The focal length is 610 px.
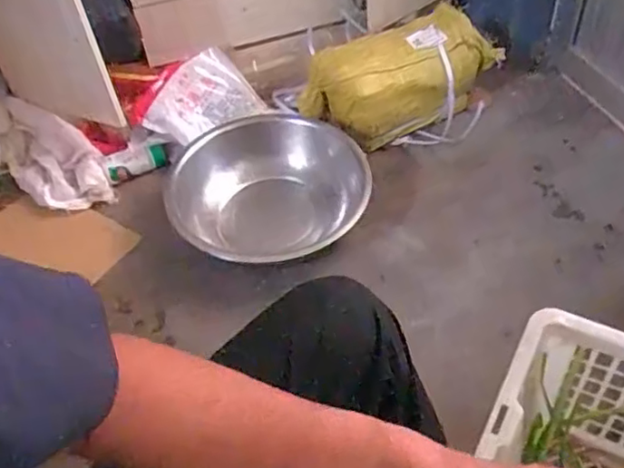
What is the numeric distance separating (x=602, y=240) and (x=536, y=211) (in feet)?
0.438

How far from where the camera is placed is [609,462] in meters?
0.580

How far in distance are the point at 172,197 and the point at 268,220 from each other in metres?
0.188

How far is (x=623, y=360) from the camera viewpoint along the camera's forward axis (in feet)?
1.652

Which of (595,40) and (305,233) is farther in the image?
(595,40)

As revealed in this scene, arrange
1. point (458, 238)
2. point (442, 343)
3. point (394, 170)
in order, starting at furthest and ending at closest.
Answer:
point (394, 170) > point (458, 238) > point (442, 343)

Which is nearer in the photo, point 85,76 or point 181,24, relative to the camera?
point 85,76

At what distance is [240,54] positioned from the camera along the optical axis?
1.406m

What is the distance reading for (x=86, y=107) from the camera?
4.093 feet

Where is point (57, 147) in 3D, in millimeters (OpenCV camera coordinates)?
(-504, -172, 1238)

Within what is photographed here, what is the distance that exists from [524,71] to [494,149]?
29.9 centimetres

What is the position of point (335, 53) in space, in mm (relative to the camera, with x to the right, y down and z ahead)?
(47, -365, 1235)

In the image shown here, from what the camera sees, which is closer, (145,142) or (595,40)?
(145,142)

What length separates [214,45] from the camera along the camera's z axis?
1330 millimetres

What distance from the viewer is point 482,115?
1.354 metres

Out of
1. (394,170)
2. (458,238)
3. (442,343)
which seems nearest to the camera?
(442,343)

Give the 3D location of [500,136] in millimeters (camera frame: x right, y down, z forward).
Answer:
(418, -217, 1343)

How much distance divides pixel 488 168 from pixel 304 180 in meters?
0.397

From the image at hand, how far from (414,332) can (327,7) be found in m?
0.792

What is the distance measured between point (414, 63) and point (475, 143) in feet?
0.735

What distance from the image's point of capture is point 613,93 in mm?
1360

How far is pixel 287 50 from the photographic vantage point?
143.2 centimetres

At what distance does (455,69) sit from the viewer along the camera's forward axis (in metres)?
1.308
